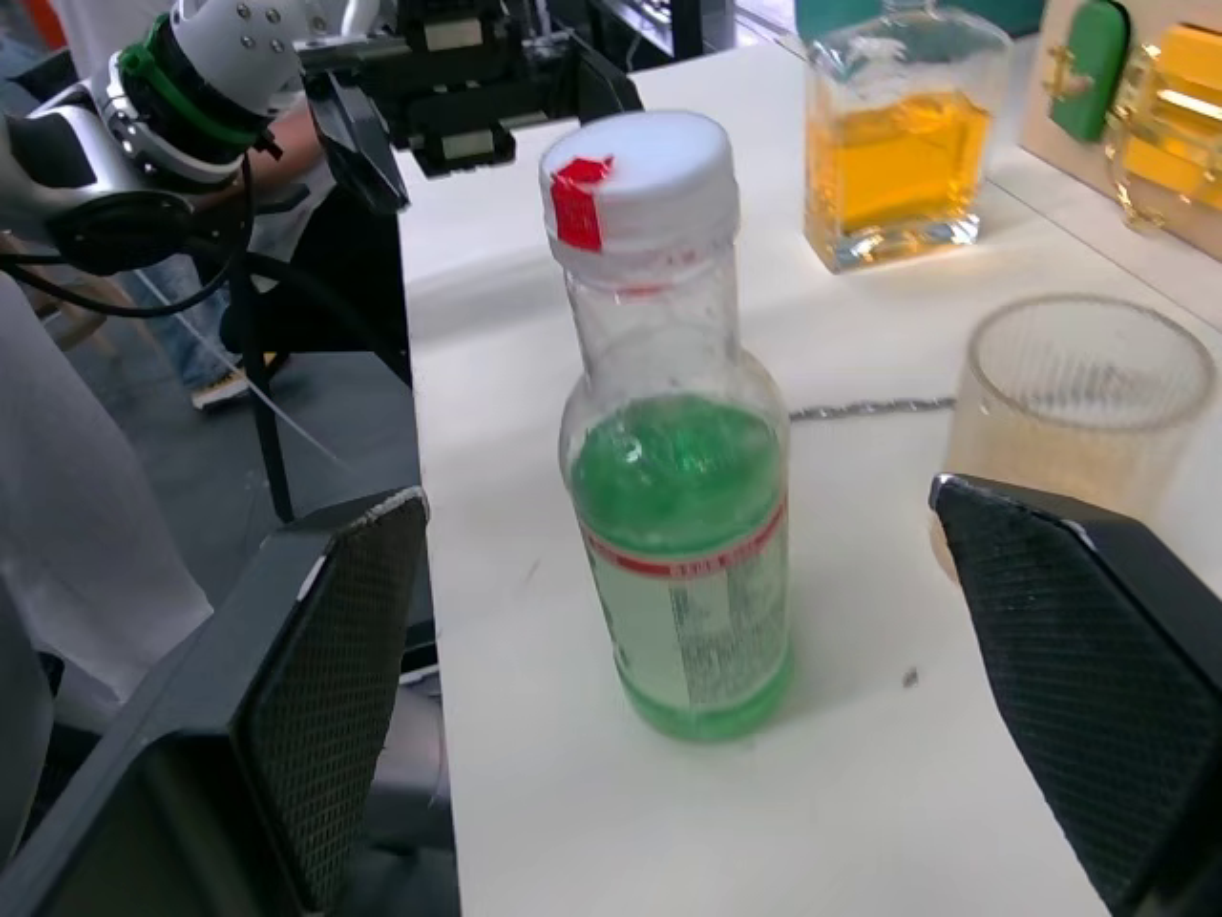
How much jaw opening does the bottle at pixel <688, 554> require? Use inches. Just about 2 in.
